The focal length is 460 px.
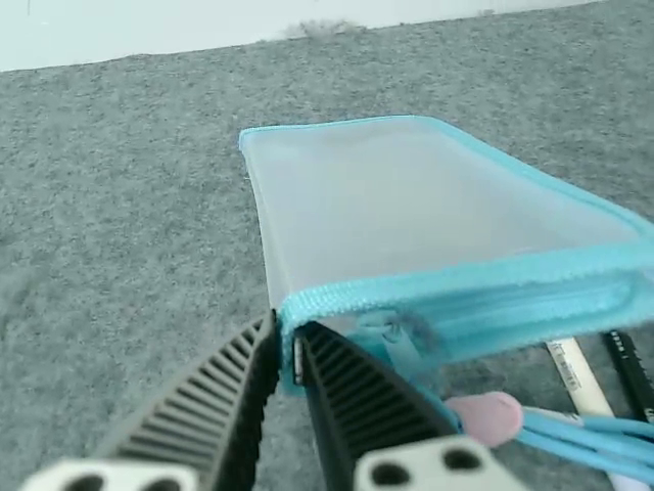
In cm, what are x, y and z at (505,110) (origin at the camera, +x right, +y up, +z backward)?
(12.8, 9.6, -32.9)

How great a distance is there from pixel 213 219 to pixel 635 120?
290mm

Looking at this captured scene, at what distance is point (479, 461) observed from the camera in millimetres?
72

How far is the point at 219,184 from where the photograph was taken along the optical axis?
295 millimetres

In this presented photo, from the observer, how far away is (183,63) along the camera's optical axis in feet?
1.27

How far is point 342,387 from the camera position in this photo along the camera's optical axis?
3.80 inches

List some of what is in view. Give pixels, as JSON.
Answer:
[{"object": "blue cord", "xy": [572, 435]}, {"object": "pink bead", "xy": [489, 415]}]

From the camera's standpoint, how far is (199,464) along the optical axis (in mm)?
76

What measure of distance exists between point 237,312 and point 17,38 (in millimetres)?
318

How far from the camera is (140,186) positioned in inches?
11.69

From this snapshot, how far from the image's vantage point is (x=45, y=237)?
0.897 ft

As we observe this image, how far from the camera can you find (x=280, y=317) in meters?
0.12

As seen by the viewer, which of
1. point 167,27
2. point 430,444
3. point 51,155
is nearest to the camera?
point 430,444

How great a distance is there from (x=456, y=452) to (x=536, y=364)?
0.521 feet

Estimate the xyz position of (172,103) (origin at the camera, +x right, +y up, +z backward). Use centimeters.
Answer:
(-11.7, 10.9, -35.2)

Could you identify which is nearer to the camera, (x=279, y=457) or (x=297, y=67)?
(x=279, y=457)

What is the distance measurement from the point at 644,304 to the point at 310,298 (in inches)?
3.79

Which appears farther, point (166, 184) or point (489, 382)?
point (166, 184)
